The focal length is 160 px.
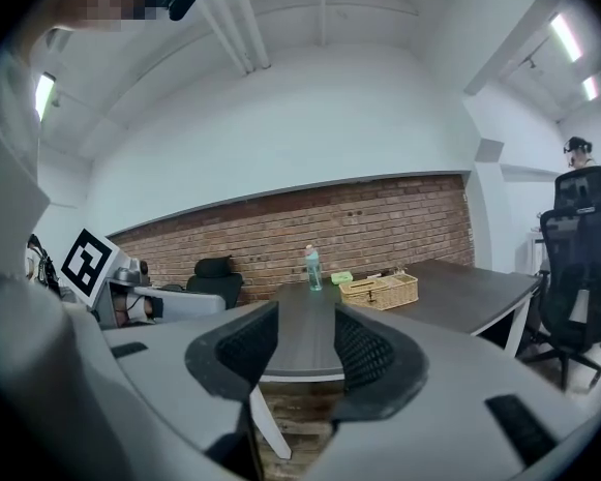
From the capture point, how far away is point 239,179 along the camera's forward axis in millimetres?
1056

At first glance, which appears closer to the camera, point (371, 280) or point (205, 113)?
point (371, 280)

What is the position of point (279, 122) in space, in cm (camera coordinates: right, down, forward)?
(-16.9, -89.6, 100.4)

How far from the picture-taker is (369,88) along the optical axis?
2.950 feet

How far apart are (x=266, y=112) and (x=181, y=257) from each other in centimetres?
148.7

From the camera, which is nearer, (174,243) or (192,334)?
(192,334)

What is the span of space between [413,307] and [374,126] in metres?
1.192

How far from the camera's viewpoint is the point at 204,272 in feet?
3.602

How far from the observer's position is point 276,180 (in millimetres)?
1021

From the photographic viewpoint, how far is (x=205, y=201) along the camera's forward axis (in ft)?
3.607

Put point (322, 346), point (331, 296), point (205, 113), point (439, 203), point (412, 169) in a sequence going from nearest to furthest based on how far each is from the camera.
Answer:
point (322, 346) < point (331, 296) < point (412, 169) < point (439, 203) < point (205, 113)

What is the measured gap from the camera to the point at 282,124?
3.287ft

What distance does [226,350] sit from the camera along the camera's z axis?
0.191 feet

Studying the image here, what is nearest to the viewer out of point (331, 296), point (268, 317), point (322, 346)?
point (268, 317)

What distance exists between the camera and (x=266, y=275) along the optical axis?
46.76 inches

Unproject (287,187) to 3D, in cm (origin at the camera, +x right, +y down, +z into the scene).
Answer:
(-9.4, -35.7, 102.1)

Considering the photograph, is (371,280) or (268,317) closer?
(268,317)

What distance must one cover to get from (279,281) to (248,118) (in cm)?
133.8

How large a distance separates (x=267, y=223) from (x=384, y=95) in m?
1.462

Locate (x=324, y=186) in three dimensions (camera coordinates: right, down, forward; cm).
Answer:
(17.6, -40.2, 111.2)

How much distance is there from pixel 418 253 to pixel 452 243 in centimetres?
36.4

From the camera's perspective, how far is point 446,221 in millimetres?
982

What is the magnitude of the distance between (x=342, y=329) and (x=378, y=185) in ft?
3.955
